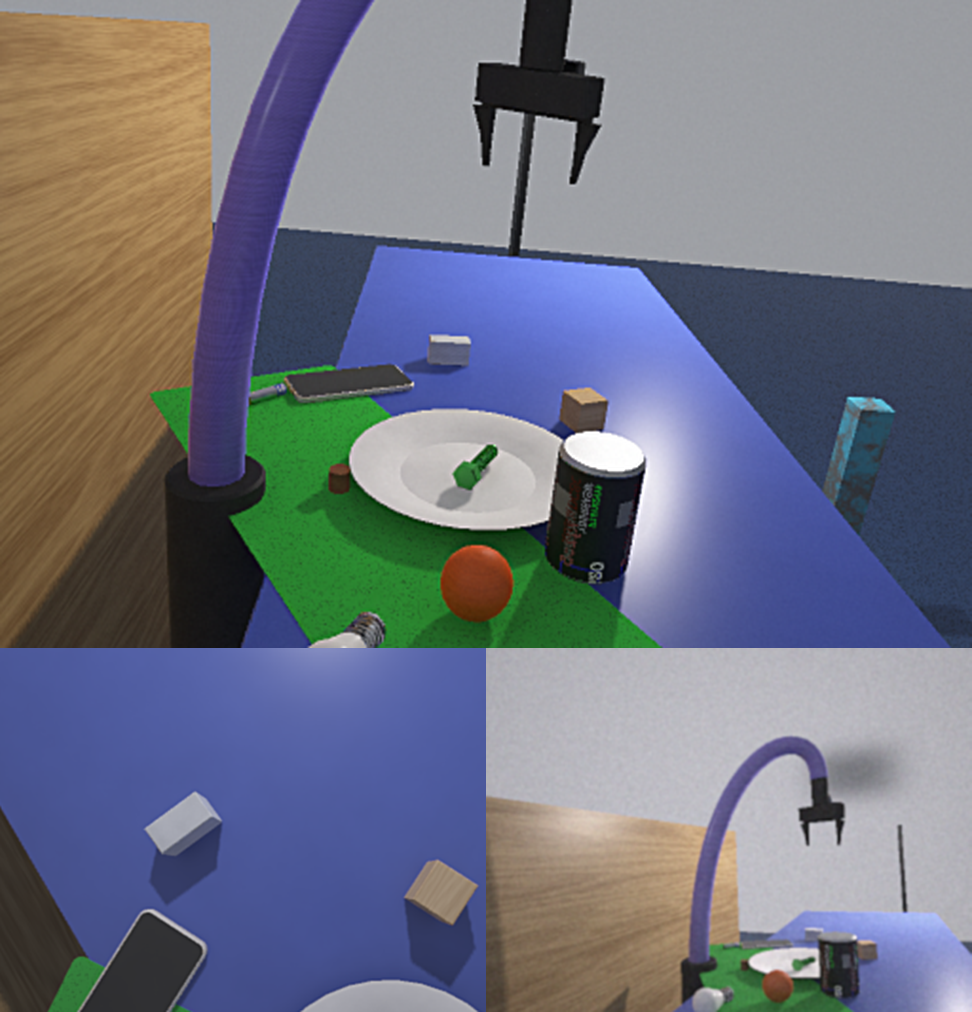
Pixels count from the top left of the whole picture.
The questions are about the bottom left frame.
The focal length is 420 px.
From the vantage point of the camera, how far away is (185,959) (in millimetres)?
387

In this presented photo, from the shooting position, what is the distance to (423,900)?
12.64 inches

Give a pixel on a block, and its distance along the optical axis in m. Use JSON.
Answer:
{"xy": [441, 892], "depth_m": 0.319}

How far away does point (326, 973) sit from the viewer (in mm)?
368

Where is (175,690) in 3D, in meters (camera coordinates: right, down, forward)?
(-0.060, -0.132, 0.430)

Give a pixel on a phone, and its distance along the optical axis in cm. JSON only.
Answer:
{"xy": [135, 995], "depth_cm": 39.3}

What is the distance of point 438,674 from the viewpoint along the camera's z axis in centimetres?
38.0

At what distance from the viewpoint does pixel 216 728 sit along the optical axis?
0.417 metres

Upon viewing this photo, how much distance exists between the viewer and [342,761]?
0.388m

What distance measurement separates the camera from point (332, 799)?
0.386 m

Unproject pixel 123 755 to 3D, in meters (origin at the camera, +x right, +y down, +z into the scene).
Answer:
(-0.110, -0.070, 0.433)

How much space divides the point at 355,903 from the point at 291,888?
61 millimetres

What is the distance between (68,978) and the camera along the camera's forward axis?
1.367 feet
